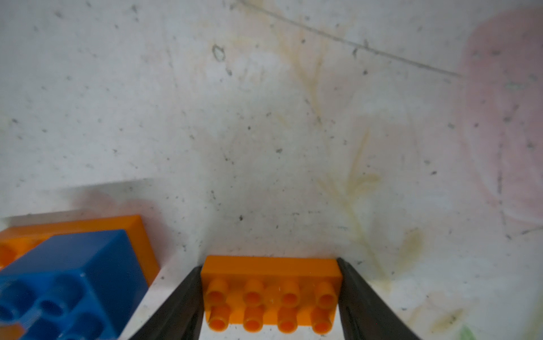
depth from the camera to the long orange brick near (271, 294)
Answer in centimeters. 8.7 centimeters
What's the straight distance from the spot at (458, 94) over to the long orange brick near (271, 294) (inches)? 4.2 inches
